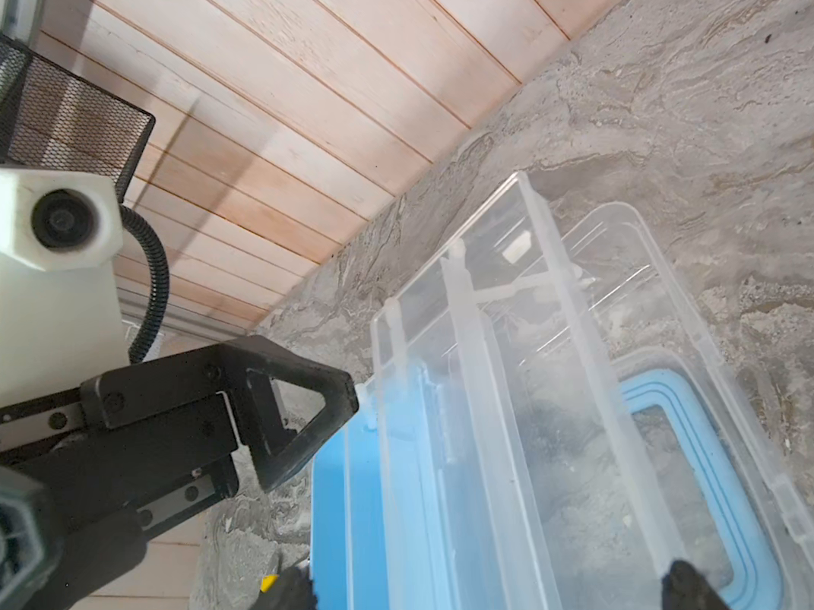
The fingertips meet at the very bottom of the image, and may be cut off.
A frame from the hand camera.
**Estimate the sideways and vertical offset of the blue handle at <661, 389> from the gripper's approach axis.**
right by 10.9 centimeters, down by 8.6 centimeters

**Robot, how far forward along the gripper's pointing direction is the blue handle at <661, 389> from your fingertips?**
17.9 centimeters

